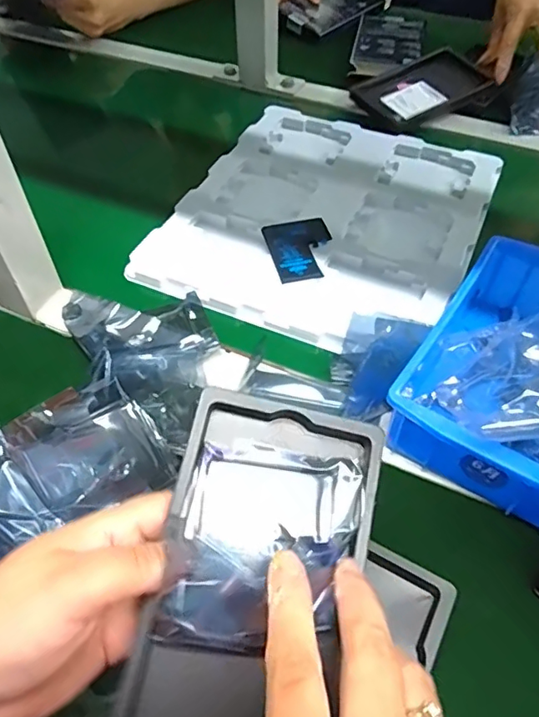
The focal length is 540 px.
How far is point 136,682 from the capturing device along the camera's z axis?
0.22m

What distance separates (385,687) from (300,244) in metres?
0.39

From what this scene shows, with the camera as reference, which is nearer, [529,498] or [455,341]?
[529,498]

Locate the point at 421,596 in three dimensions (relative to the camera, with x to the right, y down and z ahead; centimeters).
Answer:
(8.2, 12.8, 29.2)

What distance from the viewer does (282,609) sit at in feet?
0.62

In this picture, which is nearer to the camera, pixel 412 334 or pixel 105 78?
pixel 412 334

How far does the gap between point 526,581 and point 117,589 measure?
0.25m

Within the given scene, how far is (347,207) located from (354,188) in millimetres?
33

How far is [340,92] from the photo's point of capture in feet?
2.28

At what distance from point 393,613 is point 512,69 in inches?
26.07

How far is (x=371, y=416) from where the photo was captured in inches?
15.49

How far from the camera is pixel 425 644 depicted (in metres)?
0.27

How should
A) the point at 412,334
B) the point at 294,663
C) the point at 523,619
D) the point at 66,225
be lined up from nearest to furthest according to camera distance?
the point at 294,663 < the point at 523,619 < the point at 412,334 < the point at 66,225

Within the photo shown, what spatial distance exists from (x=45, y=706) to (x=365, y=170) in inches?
21.22

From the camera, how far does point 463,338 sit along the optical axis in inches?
16.72

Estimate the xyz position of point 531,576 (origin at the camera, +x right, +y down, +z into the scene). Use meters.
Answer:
(0.159, 0.132, 0.329)

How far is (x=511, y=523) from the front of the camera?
354 millimetres

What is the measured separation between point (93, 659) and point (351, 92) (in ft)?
2.22

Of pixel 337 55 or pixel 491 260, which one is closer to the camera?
pixel 491 260

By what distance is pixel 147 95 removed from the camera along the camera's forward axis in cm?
102.4

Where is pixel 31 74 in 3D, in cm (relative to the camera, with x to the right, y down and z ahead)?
(-37.0, -44.1, 84.2)

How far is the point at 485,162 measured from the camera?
1.929 feet

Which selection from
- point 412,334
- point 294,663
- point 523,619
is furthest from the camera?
point 412,334
